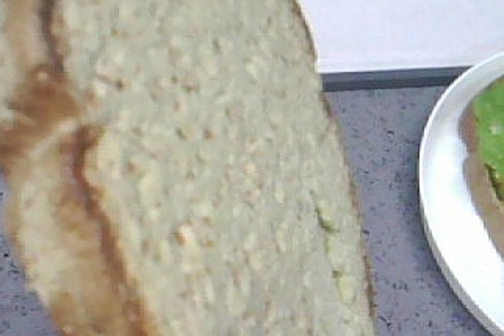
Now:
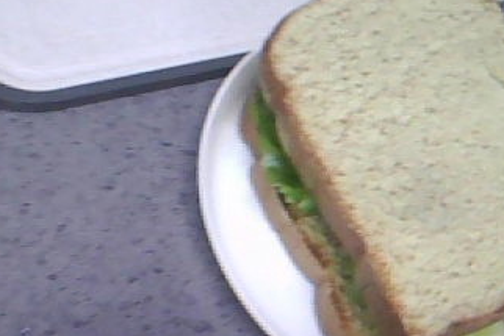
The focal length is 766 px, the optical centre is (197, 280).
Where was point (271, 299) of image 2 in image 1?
[469, 271]
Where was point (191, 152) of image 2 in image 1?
[411, 141]
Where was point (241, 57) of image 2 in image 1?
[468, 69]
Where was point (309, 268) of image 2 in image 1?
out of view
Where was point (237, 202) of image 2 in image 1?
[448, 186]
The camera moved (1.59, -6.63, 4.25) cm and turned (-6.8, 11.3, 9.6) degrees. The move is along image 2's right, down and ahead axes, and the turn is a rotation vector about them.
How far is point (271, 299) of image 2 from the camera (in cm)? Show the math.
Match in image 1: (469, 271)
Lens distortion: small
Corrected for the turn = (469, 271) rotated by (6.8, -11.3, -9.6) degrees = (298, 151)
Parallax in y = 151 - 299 = -148 px
Pixels from centre = 151 - 280 = -129 px
Depth = (focal length × move down - pixels from centre × move ahead) / parallax = (766 × (-6.63) - (-129) × 4.25) / (-148) = (-5078.58 - (-548.25)) / (-148) = -4530.33 / (-148) = 30.6 cm
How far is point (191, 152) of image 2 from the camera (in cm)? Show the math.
Match in image 1: (411, 141)
Lens distortion: small
Corrected for the turn = (411, 141) rotated by (6.8, -11.3, -9.6) degrees = (226, 29)
Parallax in y = 29 - 152 = -123 px
Pixels from centre = 29 - 280 = -251 px
Depth = (focal length × move down - pixels from centre × move ahead) / parallax = (766 × (-6.63) - (-251) × 4.25) / (-123) = (-5078.58 - (-1066.75)) / (-123) = -4011.83 / (-123) = 32.6 cm
